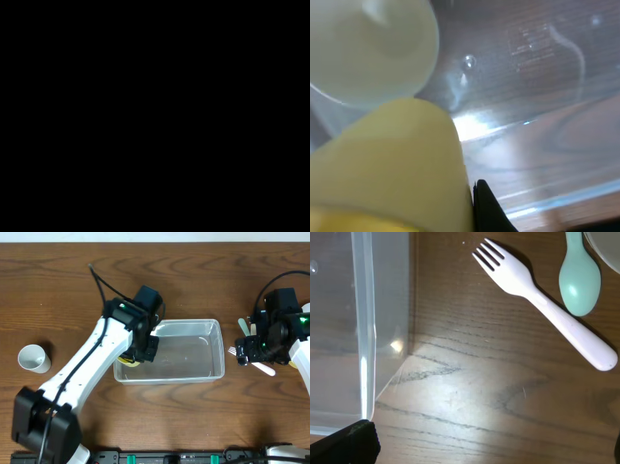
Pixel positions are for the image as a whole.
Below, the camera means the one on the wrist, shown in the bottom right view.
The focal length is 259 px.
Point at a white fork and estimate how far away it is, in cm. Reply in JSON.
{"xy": [547, 308], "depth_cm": 22.2}
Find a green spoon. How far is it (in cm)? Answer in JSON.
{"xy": [579, 263], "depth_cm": 20.6}
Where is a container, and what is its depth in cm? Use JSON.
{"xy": [360, 311], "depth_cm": 23.4}
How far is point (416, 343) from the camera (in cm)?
24.2
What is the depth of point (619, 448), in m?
0.093
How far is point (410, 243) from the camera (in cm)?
21.4
